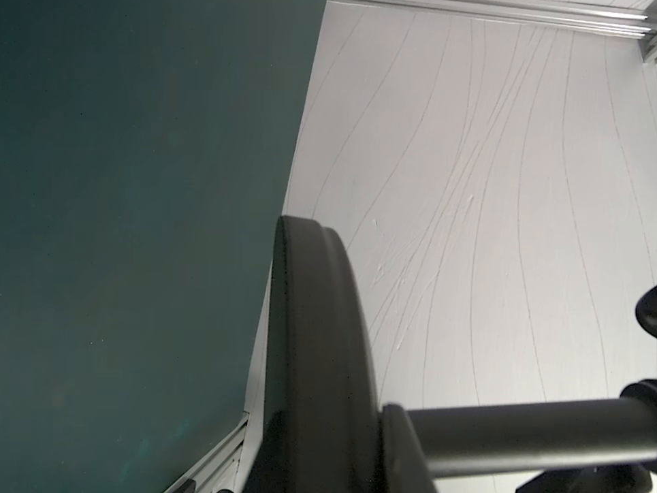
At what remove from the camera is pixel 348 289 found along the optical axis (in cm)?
9.9

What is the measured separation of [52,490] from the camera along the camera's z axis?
0.34m

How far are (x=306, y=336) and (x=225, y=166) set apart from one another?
437 millimetres

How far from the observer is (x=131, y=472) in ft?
1.47

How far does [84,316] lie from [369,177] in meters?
0.54

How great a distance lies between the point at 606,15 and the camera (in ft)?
2.40

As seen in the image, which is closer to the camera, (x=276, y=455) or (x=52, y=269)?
(x=276, y=455)

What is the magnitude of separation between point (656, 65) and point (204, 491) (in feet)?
3.08

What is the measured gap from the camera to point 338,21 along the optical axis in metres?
0.81

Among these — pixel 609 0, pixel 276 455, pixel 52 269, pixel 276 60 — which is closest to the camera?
pixel 276 455

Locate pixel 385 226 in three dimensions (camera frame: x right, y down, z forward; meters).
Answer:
(0.097, -0.036, 0.776)

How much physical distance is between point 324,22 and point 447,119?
28.1 centimetres

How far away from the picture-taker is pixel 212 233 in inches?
19.88

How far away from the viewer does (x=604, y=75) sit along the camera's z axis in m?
0.76

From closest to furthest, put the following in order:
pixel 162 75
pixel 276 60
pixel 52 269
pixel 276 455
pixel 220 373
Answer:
pixel 276 455
pixel 52 269
pixel 162 75
pixel 276 60
pixel 220 373

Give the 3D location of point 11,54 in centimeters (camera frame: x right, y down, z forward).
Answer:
(-16.0, -9.1, 22.1)

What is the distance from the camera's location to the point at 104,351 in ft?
1.19

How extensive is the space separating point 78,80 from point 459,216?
2.046ft

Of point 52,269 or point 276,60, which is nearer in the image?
point 52,269

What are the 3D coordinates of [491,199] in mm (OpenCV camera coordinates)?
(273, -77, 763)

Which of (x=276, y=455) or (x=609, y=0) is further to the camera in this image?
(x=609, y=0)

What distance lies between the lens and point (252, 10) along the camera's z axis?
1.556 ft

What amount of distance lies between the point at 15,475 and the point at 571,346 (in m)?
0.71
